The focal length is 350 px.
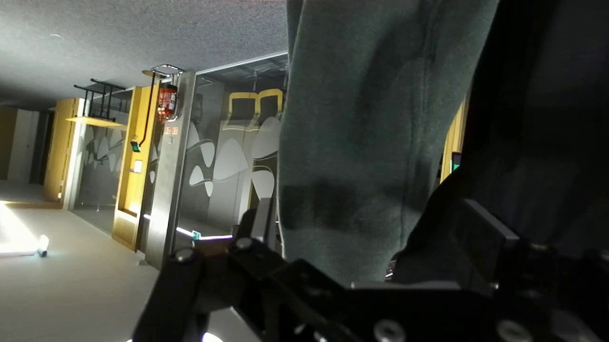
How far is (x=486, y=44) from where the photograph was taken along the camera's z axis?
28.0cm

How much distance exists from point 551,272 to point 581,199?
17.6 centimetres

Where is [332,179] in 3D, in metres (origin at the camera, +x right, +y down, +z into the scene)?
(0.014, 0.004, 0.168)

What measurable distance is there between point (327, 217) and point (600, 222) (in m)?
0.187

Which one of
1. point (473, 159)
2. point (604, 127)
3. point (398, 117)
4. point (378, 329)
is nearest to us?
point (378, 329)

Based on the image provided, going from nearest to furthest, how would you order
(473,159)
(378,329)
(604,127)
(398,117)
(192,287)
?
(378,329)
(192,287)
(398,117)
(604,127)
(473,159)

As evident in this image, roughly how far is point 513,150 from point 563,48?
7.8 centimetres

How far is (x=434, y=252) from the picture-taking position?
0.921ft

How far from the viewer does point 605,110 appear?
0.751 feet

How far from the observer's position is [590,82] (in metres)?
0.235

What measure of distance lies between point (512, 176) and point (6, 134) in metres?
7.893

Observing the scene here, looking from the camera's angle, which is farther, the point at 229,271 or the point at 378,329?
the point at 229,271

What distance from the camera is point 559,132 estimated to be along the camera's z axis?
243 millimetres

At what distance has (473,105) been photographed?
28.9 cm

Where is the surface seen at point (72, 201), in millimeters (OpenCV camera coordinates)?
(-4094, 510, 6053)

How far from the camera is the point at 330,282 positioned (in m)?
0.090

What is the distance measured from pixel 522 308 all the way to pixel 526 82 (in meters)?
0.235

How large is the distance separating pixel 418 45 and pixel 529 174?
159mm

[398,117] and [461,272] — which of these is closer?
[398,117]

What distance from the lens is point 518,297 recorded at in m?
0.086

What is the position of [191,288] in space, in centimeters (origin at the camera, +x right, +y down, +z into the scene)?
(-3.1, 3.1, 9.3)

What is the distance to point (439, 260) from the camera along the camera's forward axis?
27.5cm

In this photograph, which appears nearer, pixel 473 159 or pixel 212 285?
pixel 212 285
